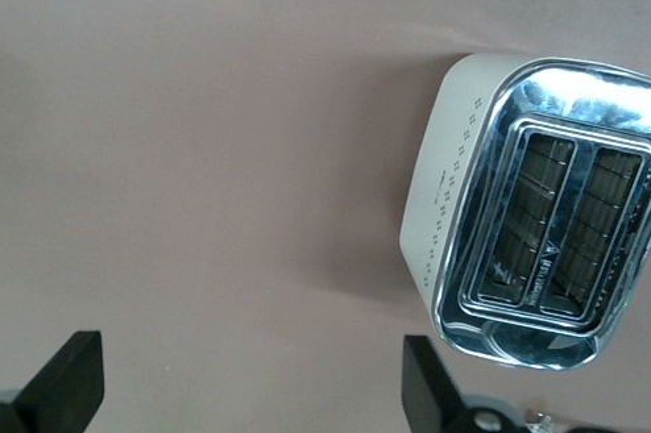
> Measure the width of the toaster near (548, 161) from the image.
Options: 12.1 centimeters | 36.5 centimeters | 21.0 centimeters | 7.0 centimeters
21.0 centimeters
